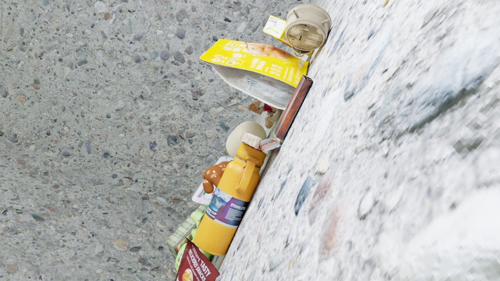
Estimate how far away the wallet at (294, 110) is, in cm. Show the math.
Opposite edges: (308, 77), (277, 138)
Real size ≈ 13.1 cm
Apparent size = √((308 − 277)² + (138 − 77)²) = 68 px
Focal length ≈ 360 px
Distance = focal length × real size ÷ apparent size = 360 × 13.1 ÷ 68 = 69.4 cm
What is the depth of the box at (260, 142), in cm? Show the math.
Opposite edges: (241, 138), (280, 146)
Real size ≈ 8.4 cm
Apparent size = √((280 − 241)² + (146 − 138)²) = 40 px
Distance = focal length × real size ÷ apparent size = 360 × 8.4 ÷ 40 = 75.6 cm
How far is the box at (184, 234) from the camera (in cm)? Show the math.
Opposite edges: (206, 205), (172, 255)
Real size ≈ 19.6 cm
Apparent size = √((206 − 172)² + (255 − 205)²) = 60 px
Distance = focal length × real size ÷ apparent size = 360 × 19.6 ÷ 60 = 117.6 cm
